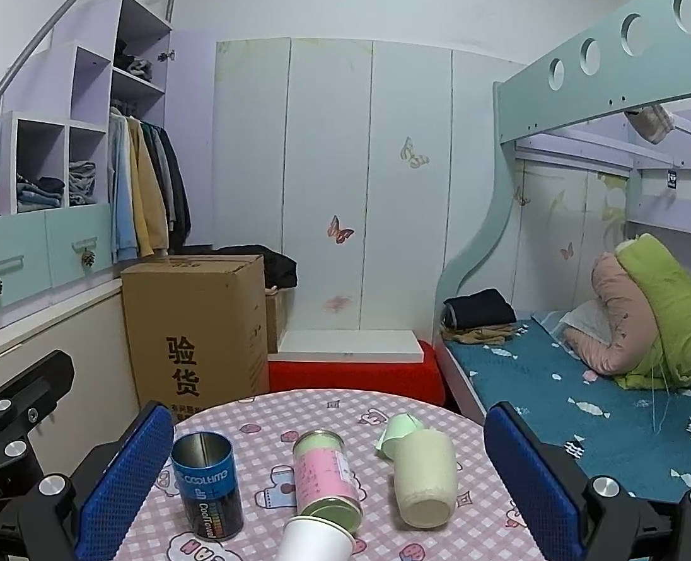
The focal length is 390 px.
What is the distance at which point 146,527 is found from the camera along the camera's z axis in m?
0.337

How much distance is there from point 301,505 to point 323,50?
190.3cm

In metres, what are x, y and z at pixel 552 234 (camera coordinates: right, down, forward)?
(1.101, -0.253, 1.851)

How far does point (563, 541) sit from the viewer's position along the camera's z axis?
61 mm

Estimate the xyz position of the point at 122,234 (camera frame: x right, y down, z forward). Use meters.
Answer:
(-0.812, -0.175, 1.253)

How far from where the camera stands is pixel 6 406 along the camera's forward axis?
0.083m

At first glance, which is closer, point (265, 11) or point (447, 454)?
point (447, 454)

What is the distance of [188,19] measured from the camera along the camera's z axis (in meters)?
1.605

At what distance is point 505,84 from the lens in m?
1.566

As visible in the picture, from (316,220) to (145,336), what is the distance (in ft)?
3.191

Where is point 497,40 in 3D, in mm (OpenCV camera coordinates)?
(819, -1277, 1671)

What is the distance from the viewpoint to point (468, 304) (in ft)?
5.646

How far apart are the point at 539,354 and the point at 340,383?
34.72 inches

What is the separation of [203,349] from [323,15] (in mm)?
1669

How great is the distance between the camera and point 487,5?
1.624 meters

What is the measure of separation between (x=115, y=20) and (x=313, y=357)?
1671mm

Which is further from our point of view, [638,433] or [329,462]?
[638,433]

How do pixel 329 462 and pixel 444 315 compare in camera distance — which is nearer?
pixel 329 462

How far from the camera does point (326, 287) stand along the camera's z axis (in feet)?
6.302

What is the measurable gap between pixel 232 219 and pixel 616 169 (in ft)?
6.939

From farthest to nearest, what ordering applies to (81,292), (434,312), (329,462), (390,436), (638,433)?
(434,312) > (81,292) > (638,433) > (390,436) > (329,462)

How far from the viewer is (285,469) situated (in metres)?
0.477

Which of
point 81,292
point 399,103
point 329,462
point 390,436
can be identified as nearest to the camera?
point 329,462
